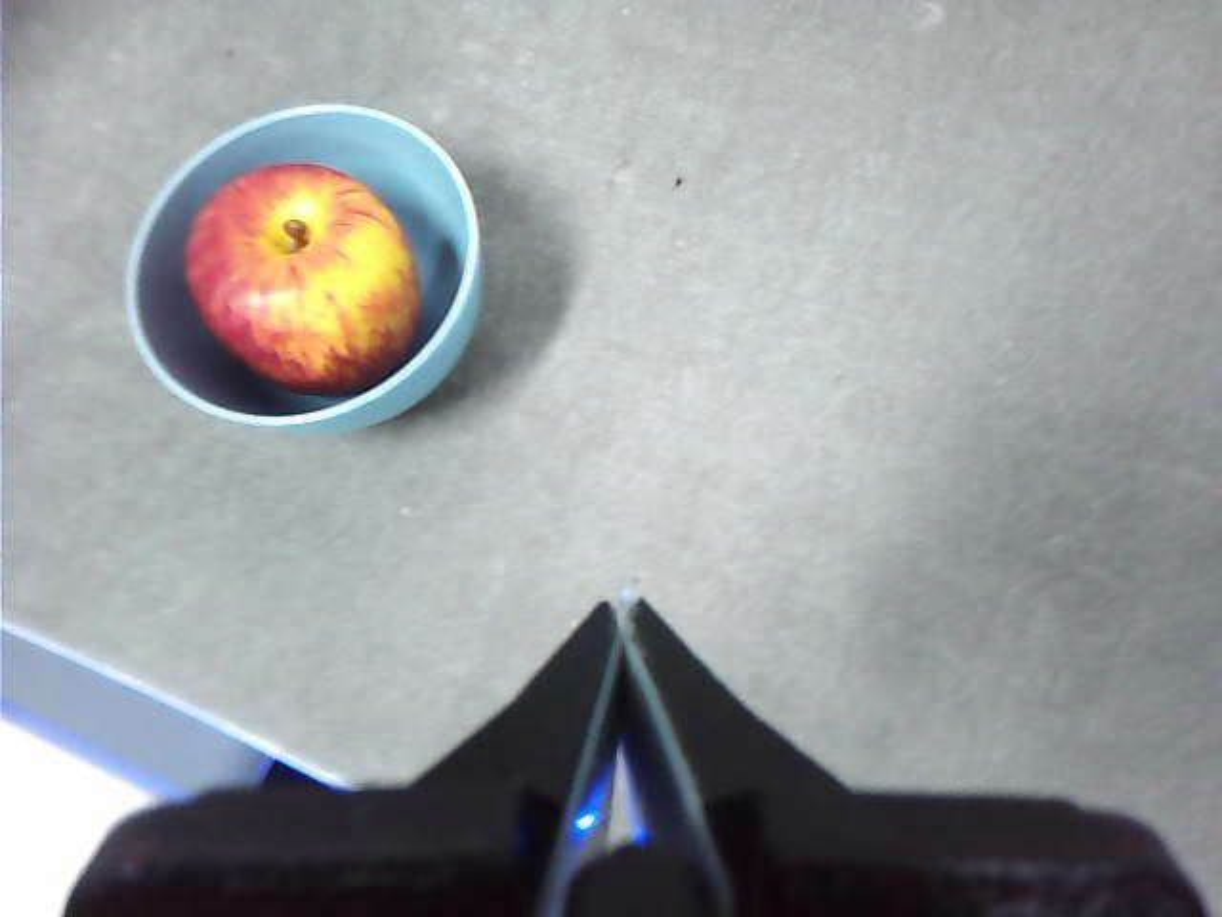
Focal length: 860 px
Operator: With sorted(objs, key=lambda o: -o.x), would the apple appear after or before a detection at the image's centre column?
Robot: after
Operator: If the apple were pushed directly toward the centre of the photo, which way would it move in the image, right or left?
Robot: right
